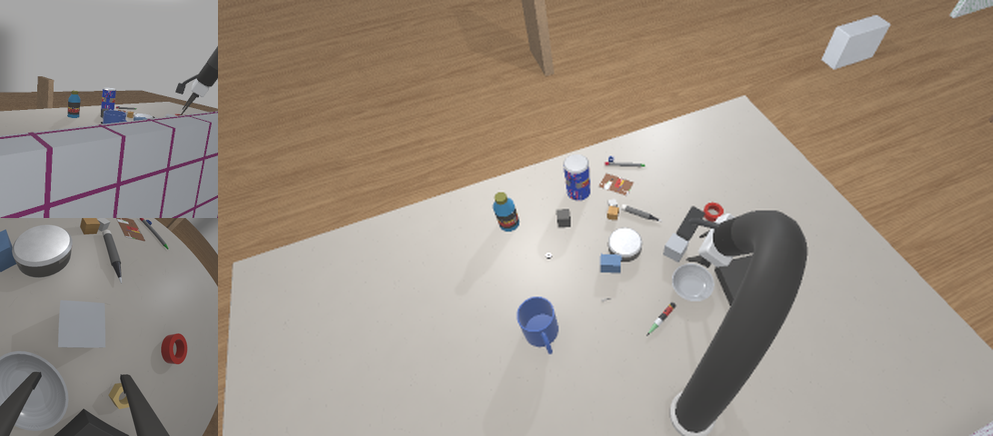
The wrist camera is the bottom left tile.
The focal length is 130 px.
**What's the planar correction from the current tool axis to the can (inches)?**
left by 2.1, up by 4.5

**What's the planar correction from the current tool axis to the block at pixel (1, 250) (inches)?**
left by 4.3, up by 4.8

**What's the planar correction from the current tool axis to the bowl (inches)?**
left by 2.2, down by 2.5

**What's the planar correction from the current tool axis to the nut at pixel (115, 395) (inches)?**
right by 1.5, down by 2.4

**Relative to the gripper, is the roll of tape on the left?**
no

